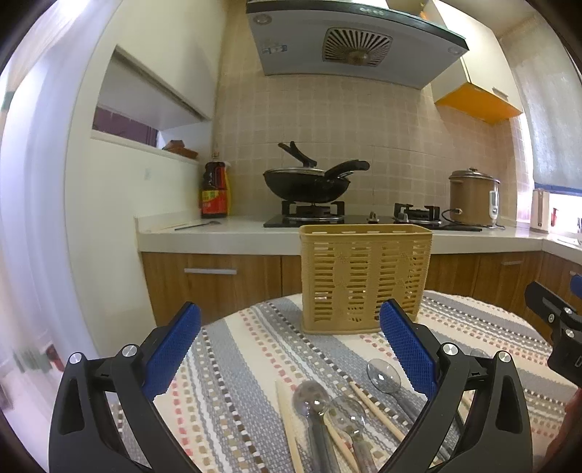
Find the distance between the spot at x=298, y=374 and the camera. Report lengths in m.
0.222

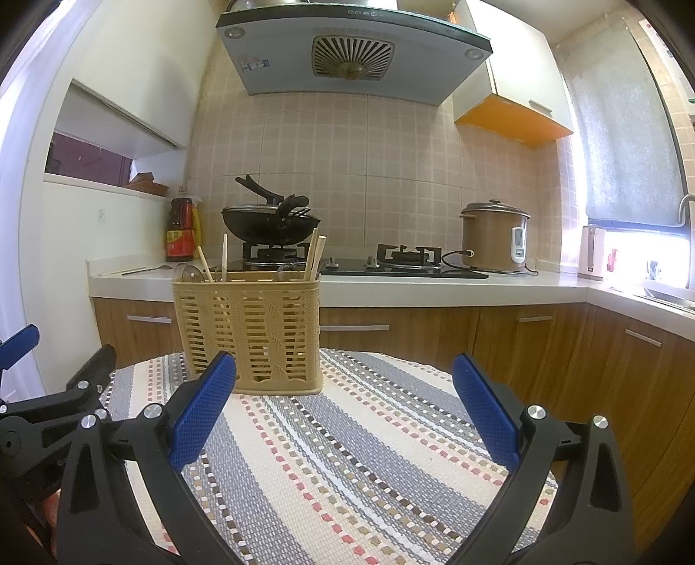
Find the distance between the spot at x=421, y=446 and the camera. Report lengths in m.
0.220

